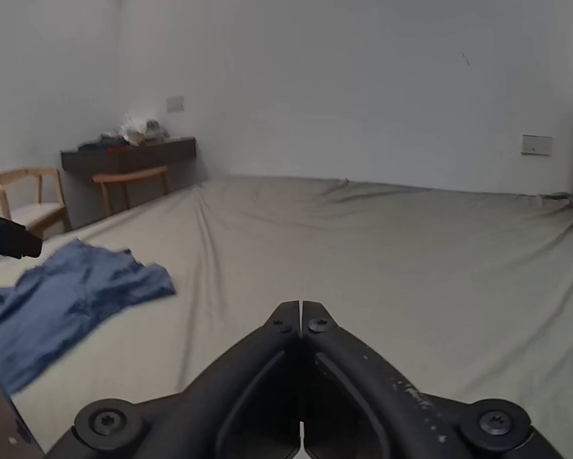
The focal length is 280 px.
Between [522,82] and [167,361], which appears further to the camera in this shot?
[522,82]

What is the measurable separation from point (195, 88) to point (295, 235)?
54.80 inches

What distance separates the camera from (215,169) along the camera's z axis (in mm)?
1801

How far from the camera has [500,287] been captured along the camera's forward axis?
50.9 cm

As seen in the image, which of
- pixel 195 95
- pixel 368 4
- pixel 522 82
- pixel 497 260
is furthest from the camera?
pixel 195 95

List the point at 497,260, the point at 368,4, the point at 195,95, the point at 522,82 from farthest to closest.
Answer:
the point at 195,95 → the point at 368,4 → the point at 522,82 → the point at 497,260

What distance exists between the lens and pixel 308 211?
1.065m

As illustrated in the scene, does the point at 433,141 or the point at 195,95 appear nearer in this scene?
the point at 433,141

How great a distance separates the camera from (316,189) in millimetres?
1350

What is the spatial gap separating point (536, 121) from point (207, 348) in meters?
1.582

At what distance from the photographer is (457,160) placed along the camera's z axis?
1176mm

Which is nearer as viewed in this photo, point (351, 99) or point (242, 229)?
point (242, 229)

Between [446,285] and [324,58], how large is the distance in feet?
4.098

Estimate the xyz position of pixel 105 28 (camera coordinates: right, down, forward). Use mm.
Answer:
(-1649, -1650, 1688)

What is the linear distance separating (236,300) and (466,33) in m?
1.469

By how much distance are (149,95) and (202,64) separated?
59.7 cm

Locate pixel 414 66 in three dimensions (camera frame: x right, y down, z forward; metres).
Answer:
(0.618, -0.770, 1.095)

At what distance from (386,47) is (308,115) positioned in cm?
55.4

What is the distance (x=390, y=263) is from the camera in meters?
0.677

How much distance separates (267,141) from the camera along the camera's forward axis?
61.83 inches

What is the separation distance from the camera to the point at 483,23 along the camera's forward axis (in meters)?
0.854

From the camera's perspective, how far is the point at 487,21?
0.839 meters

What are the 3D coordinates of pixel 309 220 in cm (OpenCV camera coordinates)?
(7.9, -3.0, 97.6)
